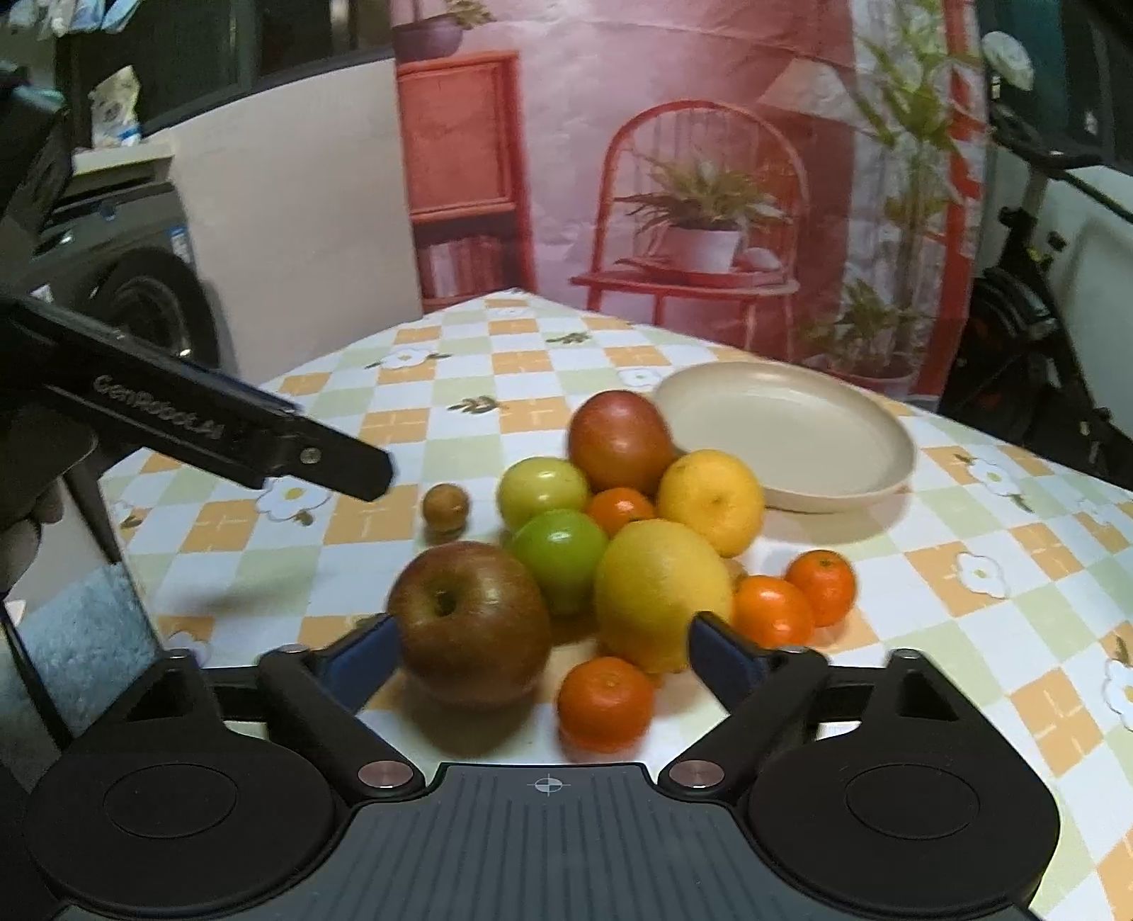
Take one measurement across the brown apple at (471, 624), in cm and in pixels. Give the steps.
Physical span ≈ 6.3 cm
Edges: (448, 543), (495, 707)
Apparent span = √((495 − 448)² + (707 − 543)²) = 171 px
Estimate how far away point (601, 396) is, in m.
0.28
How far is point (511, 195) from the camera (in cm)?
80.9
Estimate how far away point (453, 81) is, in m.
0.68
